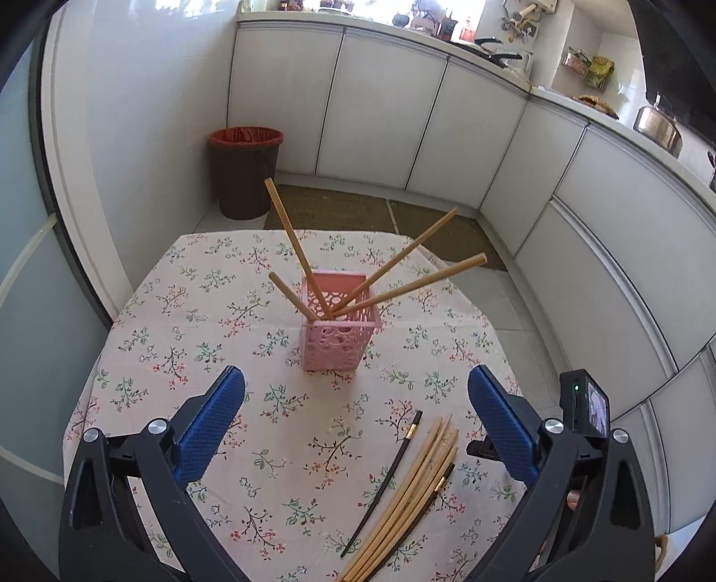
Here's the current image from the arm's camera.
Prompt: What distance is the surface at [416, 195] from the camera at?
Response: The camera is 1202 mm from the surface at [416, 195].

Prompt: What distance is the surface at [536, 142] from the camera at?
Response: The camera is 804 mm from the surface at [536, 142].

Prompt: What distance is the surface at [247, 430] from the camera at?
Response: The camera is 253 mm from the surface at [247, 430].

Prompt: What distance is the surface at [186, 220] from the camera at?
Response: The camera is 748 mm from the surface at [186, 220].

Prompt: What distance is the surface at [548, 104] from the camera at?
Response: The camera is 692 mm from the surface at [548, 104].

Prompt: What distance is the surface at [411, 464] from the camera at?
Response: The camera is 263 mm from the surface at [411, 464].

